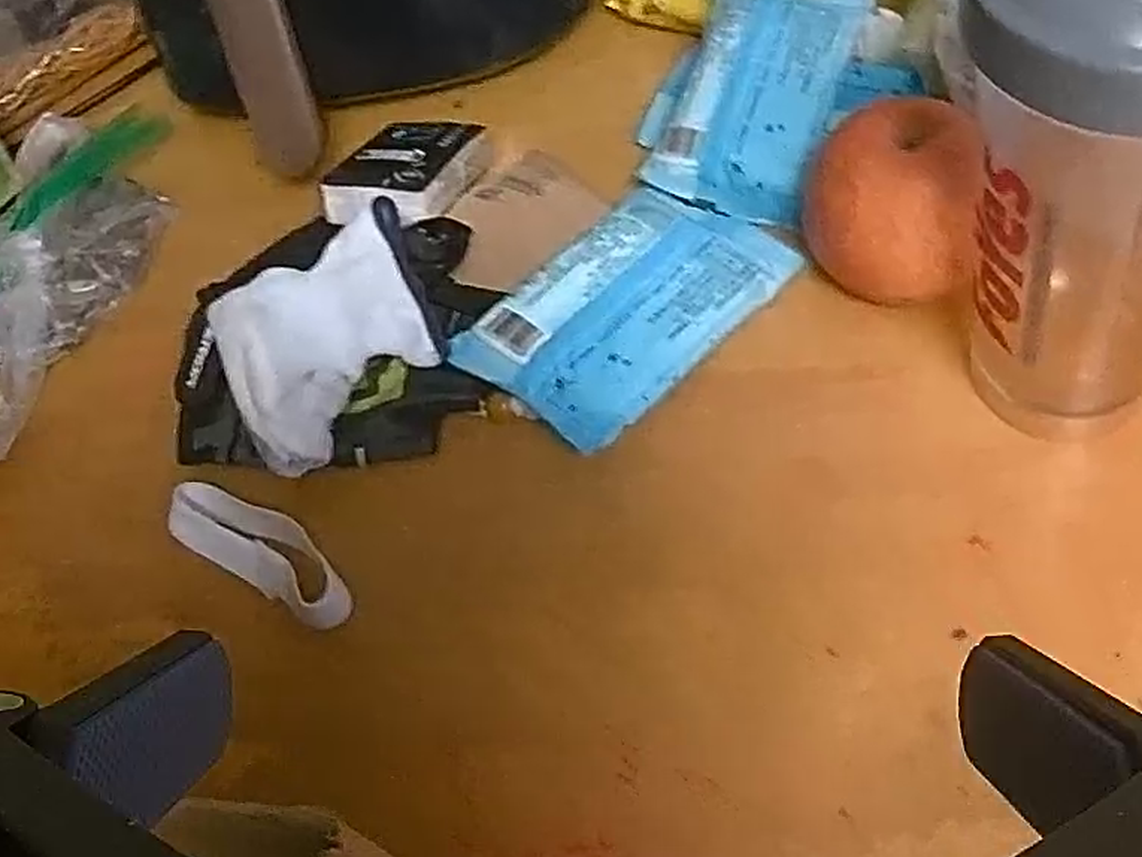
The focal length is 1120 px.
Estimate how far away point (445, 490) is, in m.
0.395
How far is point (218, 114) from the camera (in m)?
0.565
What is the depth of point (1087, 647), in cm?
31.5
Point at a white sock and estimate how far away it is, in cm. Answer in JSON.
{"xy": [315, 327], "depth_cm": 38.7}
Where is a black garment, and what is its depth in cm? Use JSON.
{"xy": [211, 381], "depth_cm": 41.9}
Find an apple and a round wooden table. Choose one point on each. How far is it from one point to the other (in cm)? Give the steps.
Apple: at (893, 202), depth ≈ 37.4 cm
Round wooden table: at (765, 606), depth ≈ 34.6 cm
Difference across the image ≈ 14.1 cm
Depth difference = 37.4 - 34.6 = 2.8 cm
Distance = √(difference across the image² + depth difference²) = √(14.1² + 2.8²) = 14.4 cm
